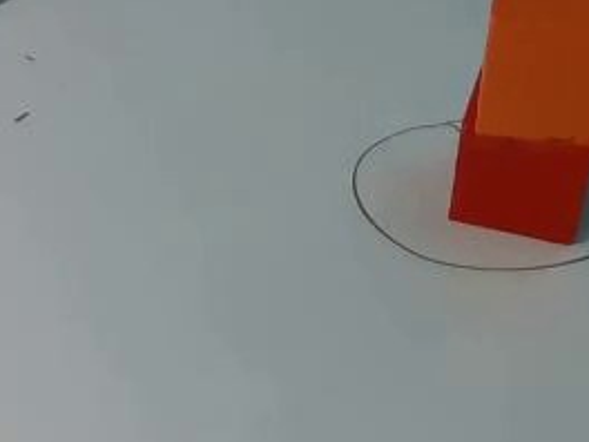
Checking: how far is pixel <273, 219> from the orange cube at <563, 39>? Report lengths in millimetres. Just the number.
137
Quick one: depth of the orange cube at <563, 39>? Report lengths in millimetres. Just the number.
471
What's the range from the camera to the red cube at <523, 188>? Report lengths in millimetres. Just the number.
513
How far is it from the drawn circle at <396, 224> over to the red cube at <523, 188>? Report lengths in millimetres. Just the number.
54
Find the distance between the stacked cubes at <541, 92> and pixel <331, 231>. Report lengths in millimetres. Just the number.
102
